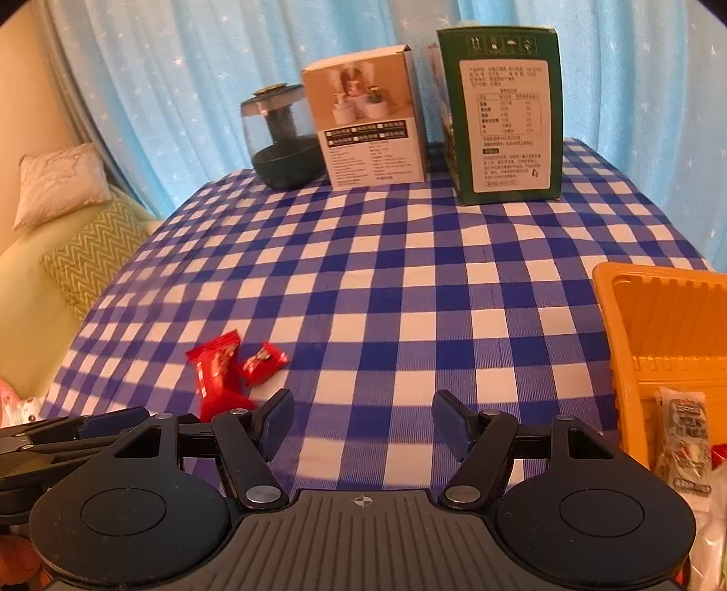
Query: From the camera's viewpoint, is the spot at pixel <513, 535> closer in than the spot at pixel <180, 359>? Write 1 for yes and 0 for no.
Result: 1
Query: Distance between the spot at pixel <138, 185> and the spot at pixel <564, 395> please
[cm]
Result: 152.2
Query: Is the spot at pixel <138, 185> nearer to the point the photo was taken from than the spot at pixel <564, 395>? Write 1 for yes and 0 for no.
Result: 0
